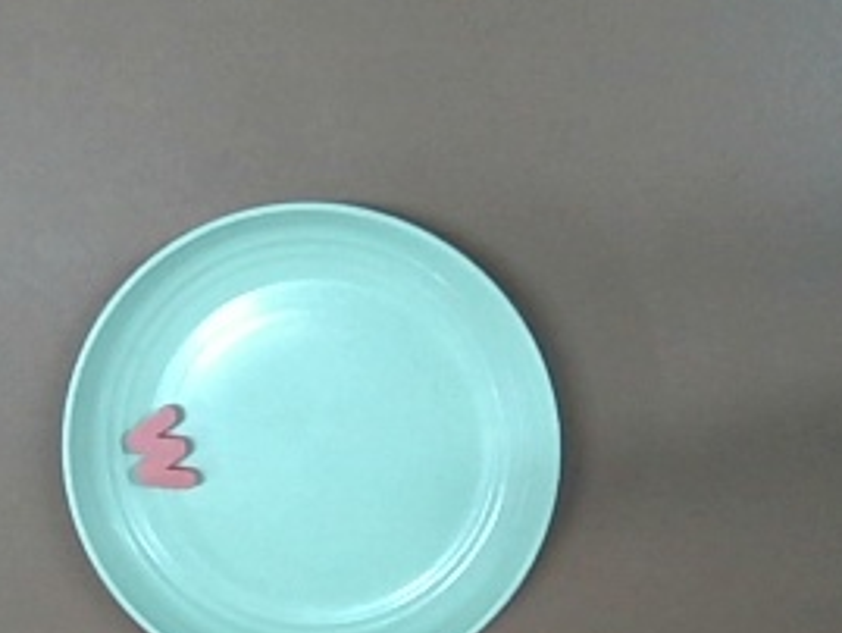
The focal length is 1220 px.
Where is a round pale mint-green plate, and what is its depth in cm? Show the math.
Location: (330, 509)
Opposite edges: (64, 448), (558, 448)
Apparent size = 558 - 64 = 494 px
Real size ≈ 20.0 cm
Depth = focal length * real size / apparent size = 1220 * 20.0 / 494 = 49.4 cm
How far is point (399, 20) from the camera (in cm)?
47.8
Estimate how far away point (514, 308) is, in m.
0.495
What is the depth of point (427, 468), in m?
0.504
